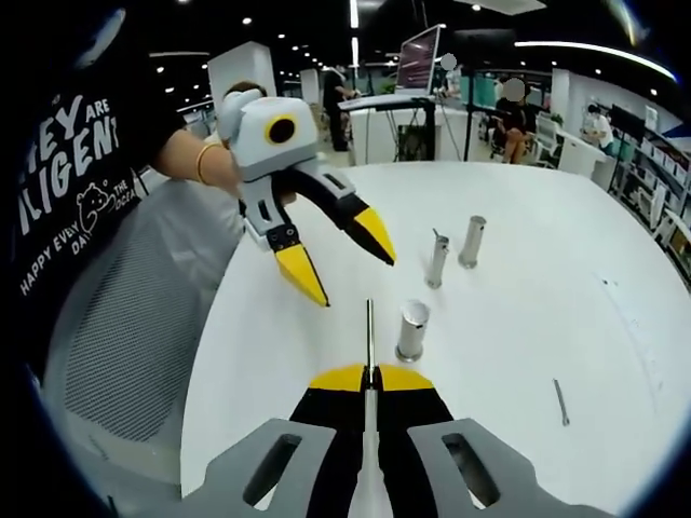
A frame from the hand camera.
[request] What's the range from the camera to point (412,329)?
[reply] 15.2 cm
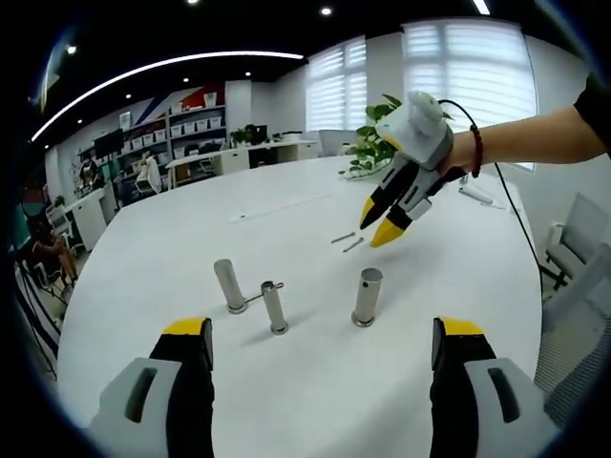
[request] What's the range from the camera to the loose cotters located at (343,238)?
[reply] 35.6 cm
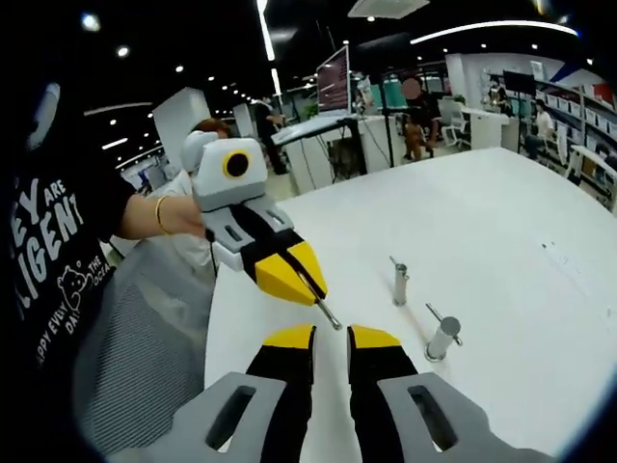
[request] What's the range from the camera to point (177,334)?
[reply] 23.4 cm
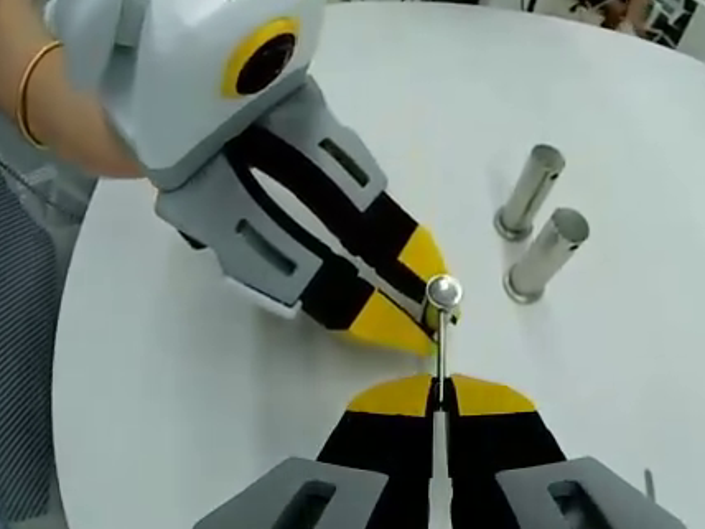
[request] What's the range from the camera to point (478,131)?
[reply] 24.9 cm
